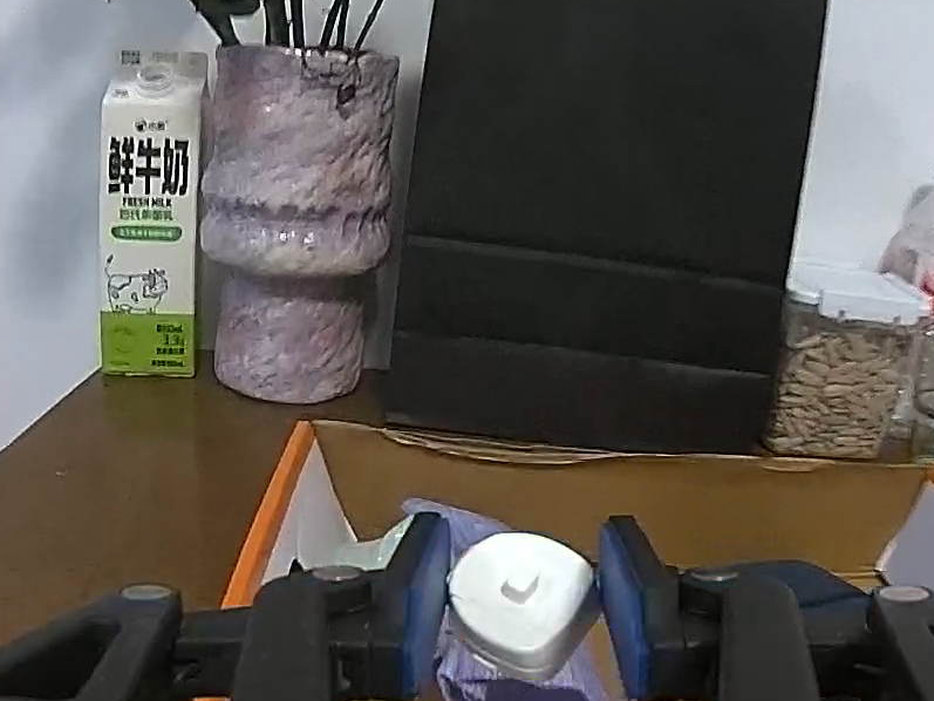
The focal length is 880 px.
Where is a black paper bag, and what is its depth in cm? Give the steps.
Location: (615, 115)
Endpoints: (412, 173), (794, 226)
Span in pixels = √((794 − 412)² + (226 − 173)²) = 386 px
Physical span ≈ 25.2 cm
Depth = focal length × physical span / span in pixels = 880 × 25.2 / 386 = 57.5 cm
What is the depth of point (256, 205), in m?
0.55
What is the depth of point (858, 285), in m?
0.60
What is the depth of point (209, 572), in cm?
39.6
